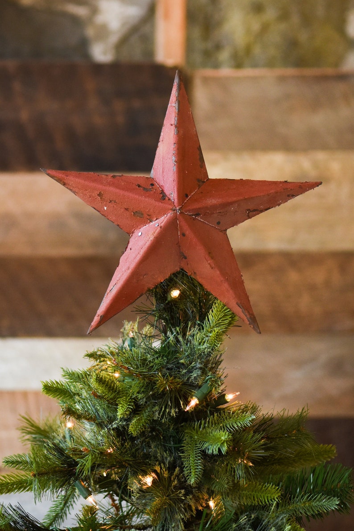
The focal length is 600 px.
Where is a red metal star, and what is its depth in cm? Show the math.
Location: (176, 217)
Edges: (89, 327), (319, 182)
Span in pixels = √((319 − 89)² + (327 − 182)²) = 272 px
True span ≈ 28.0 cm
Depth = focal length × true span ÷ span in pixels = 600 × 28.0 ÷ 272 = 61.8 cm
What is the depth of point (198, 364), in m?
0.617
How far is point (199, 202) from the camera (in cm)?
61.9
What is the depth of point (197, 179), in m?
0.634
